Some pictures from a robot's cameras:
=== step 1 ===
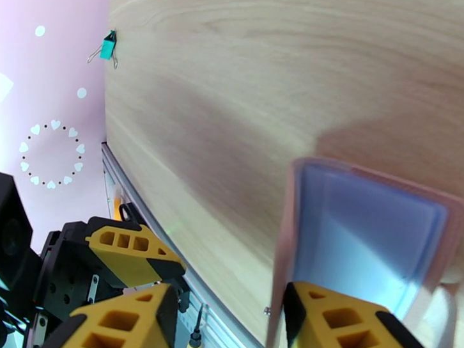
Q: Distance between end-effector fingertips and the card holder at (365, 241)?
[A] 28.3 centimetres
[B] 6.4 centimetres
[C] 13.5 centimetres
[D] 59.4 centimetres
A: B
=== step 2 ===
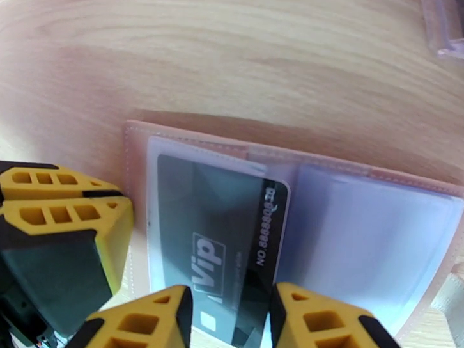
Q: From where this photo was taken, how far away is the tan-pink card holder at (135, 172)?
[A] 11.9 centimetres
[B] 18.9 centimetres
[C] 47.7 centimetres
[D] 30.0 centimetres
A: A
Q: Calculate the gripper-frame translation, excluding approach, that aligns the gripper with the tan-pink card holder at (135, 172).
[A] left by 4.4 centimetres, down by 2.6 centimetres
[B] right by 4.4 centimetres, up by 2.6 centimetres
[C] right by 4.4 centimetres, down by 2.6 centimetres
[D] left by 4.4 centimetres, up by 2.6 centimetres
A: D
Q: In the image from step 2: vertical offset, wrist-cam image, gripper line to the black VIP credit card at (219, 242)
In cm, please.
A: Up by 1.5 centimetres.
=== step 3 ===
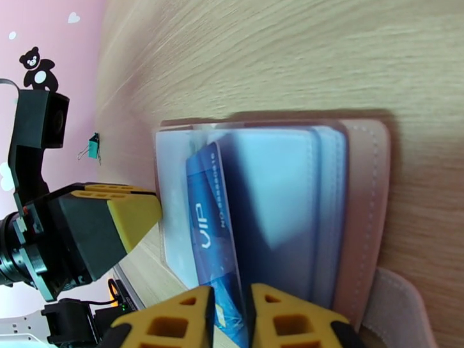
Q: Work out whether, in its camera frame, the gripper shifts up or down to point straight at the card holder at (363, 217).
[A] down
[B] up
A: B
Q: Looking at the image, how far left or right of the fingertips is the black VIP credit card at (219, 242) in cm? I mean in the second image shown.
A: Left by 0.5 centimetres.
